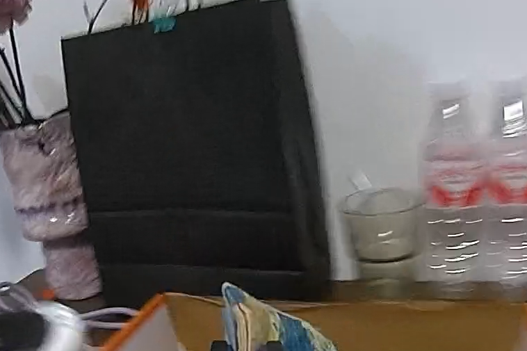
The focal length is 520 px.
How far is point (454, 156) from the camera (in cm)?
47.3
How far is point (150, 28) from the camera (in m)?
0.49
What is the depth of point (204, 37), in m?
0.46
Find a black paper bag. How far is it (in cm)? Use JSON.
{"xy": [194, 147], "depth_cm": 50.3}
